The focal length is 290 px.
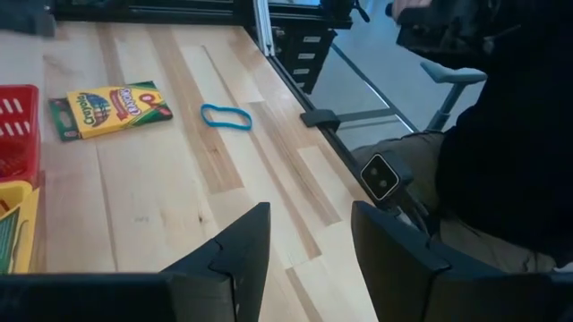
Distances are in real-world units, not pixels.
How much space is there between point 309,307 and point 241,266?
0.724 ft

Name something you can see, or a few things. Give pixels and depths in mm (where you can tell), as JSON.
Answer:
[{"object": "oval ring", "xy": [226, 116]}, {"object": "loose crayon box", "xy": [113, 106], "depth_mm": 336}]

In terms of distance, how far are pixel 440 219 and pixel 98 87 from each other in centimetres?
76.6

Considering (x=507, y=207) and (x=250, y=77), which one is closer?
(x=250, y=77)

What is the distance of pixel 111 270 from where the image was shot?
23.4cm

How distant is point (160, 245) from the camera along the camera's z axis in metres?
0.26

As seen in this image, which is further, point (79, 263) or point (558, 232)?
point (558, 232)

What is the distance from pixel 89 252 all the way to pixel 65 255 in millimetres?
16

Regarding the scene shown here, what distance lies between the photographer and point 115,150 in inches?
12.22

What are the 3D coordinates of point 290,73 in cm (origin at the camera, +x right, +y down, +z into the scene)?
(0.5, -22.2, 71.6)

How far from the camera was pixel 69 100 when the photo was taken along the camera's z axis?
0.33 metres

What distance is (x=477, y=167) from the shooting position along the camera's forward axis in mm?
652

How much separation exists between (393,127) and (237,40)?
1689 millimetres

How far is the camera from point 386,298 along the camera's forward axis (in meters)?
0.08

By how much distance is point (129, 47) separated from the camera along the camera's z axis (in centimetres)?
43.7

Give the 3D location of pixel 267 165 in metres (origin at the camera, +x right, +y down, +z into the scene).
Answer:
(-0.026, 0.003, 0.350)

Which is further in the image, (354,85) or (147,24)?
(354,85)

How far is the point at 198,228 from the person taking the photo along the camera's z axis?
276 mm
